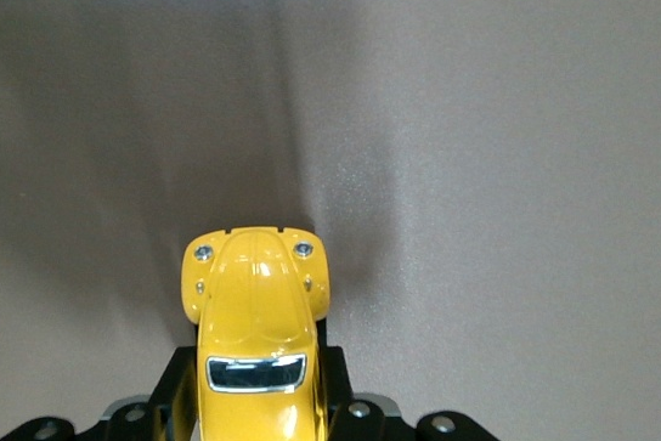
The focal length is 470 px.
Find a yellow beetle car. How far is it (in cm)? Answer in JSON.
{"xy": [254, 286], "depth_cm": 13.3}
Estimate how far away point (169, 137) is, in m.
0.15
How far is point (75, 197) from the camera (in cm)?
15.2
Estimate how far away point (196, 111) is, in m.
0.15
